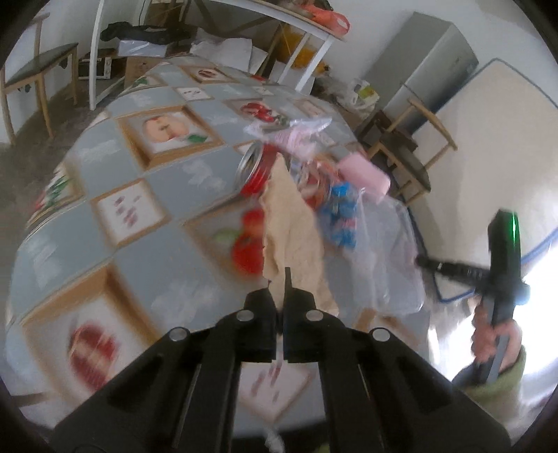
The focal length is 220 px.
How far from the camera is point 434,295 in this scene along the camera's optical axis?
45.75 inches

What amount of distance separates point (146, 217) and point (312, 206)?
171mm

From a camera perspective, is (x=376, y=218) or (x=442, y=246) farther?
(x=442, y=246)

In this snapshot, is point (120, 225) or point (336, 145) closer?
point (120, 225)

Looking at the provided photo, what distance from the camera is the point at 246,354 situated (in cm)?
6.3

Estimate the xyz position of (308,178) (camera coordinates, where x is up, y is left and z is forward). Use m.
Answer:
(0.044, -0.028, 0.214)

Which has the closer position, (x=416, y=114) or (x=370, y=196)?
(x=370, y=196)

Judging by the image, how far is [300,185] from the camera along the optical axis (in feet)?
0.69

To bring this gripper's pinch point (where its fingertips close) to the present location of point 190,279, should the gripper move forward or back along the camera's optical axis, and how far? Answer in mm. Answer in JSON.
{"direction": "forward", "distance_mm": 41}

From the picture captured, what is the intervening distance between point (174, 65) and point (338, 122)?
19.07 inches

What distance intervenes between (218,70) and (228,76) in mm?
48

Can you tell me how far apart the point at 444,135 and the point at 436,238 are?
2.518ft

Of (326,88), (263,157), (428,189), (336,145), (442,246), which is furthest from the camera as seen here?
(326,88)

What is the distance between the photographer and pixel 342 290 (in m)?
0.24

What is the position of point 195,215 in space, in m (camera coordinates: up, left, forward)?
(0.007, 0.087, 0.208)

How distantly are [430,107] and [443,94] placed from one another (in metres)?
0.21

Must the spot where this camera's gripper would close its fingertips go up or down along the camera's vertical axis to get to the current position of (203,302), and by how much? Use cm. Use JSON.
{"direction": "down", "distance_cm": 3.4}

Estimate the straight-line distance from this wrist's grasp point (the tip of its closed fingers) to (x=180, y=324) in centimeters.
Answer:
9.5

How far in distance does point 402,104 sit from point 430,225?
3.617 ft

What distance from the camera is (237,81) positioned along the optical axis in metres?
0.46

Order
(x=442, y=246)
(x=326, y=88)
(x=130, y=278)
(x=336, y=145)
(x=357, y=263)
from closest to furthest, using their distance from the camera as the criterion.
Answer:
(x=130, y=278), (x=357, y=263), (x=336, y=145), (x=442, y=246), (x=326, y=88)

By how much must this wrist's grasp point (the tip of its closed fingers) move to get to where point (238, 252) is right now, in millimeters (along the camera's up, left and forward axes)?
(5, 42, 78)

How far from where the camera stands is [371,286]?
262 millimetres

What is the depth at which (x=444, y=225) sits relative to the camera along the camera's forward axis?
127.1 cm

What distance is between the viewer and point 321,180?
0.22 meters

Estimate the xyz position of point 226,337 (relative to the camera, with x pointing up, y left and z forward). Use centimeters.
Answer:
(-4.0, 1.9, 6.4)

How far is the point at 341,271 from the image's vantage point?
0.836 ft
